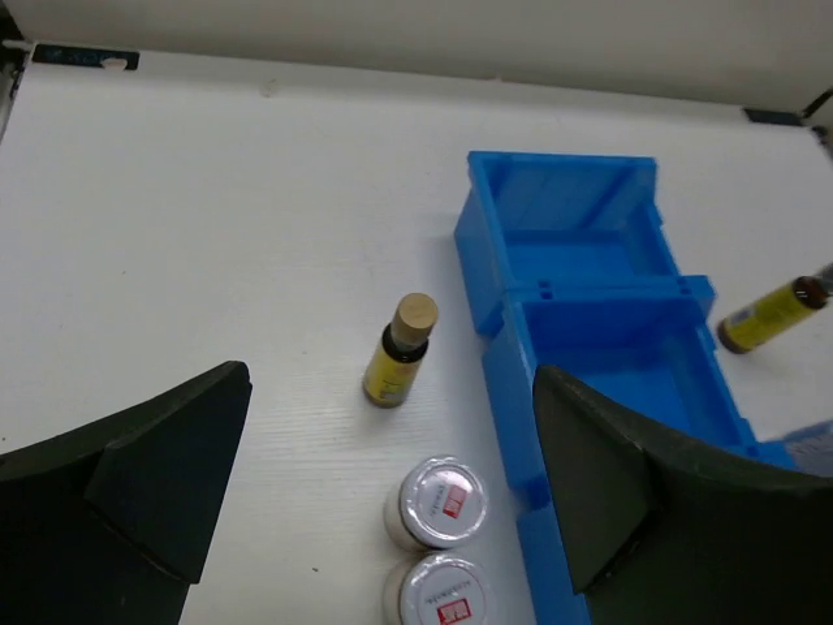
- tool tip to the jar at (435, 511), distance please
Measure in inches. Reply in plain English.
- Looks like 8.9 inches.
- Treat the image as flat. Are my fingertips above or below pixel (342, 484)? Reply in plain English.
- In the image, the fingertips are above pixel (342, 484).
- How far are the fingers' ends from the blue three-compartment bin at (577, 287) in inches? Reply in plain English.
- The blue three-compartment bin is 12.6 inches away.
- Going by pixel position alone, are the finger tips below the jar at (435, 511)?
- No.
